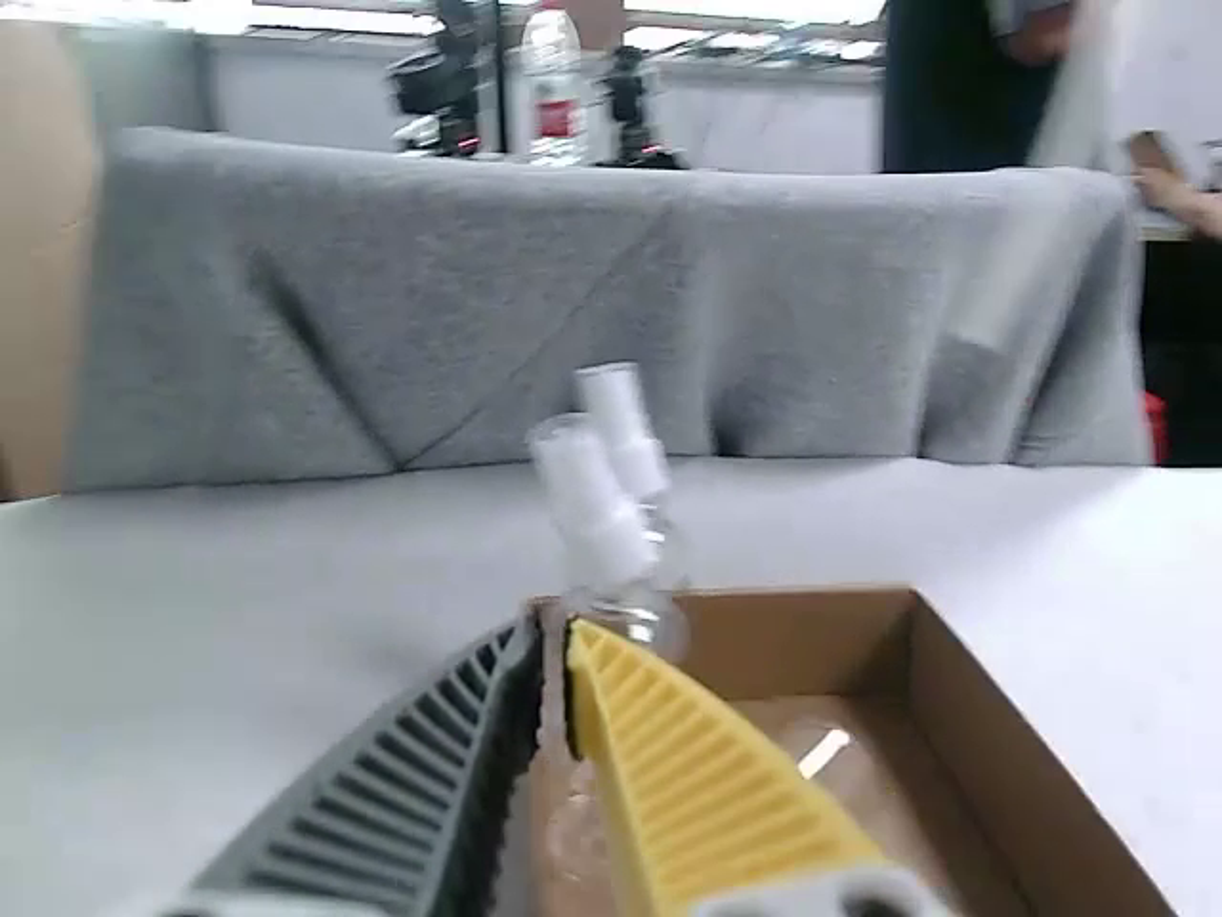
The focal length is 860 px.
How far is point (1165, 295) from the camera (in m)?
1.83
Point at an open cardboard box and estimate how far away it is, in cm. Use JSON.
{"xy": [974, 734], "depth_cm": 29.9}
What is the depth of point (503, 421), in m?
0.43
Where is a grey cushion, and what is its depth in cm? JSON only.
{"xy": [575, 287], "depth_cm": 35.9}
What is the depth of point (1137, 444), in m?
0.52
